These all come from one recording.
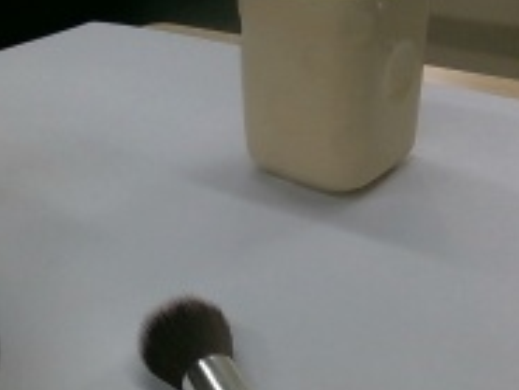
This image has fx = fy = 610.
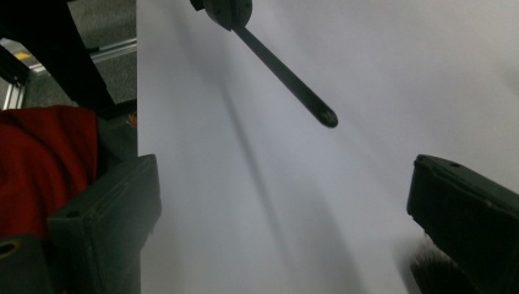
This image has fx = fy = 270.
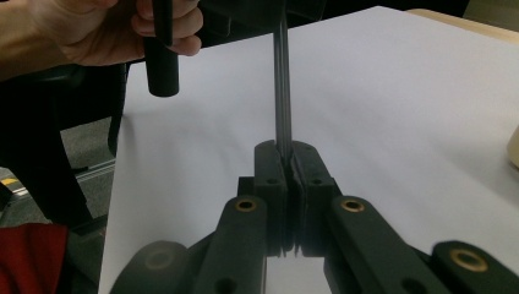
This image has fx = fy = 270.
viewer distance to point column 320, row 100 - 0.303m
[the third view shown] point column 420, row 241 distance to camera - 0.166m
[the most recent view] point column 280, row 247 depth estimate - 0.078m
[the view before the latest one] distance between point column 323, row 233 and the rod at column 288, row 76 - 0.098m
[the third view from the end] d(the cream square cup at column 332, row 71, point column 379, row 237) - 0.083m
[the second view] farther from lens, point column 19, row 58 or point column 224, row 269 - point column 19, row 58
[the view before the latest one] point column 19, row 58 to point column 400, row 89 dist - 1.598m
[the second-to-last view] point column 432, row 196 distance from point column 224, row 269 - 0.117m
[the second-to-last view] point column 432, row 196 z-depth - 0.083m
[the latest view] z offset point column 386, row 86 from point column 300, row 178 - 0.223m
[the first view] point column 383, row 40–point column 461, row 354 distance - 0.150m
